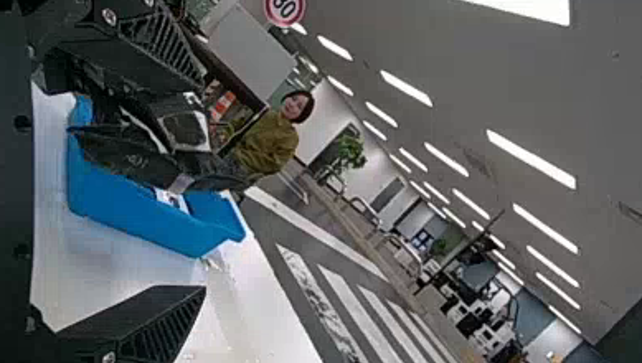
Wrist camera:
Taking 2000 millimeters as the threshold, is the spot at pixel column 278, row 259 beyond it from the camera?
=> Yep.
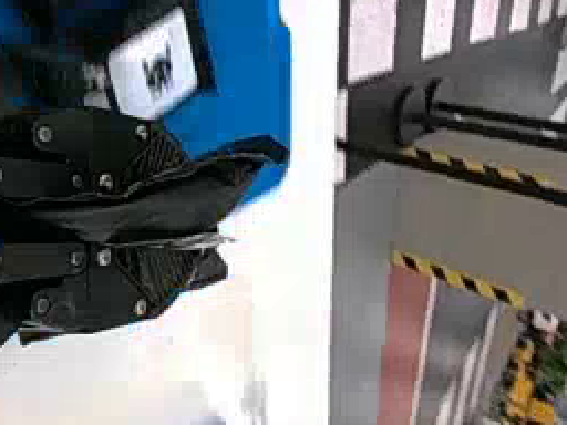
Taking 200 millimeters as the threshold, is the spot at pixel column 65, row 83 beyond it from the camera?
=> Yep.
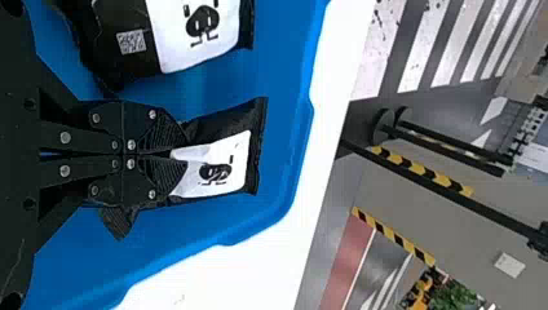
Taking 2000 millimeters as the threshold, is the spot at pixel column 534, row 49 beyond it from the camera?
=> Yep.
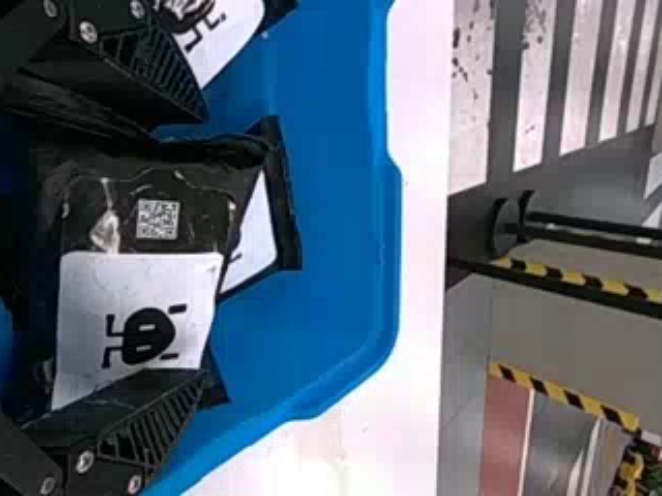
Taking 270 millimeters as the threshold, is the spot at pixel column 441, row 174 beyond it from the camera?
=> Yep.
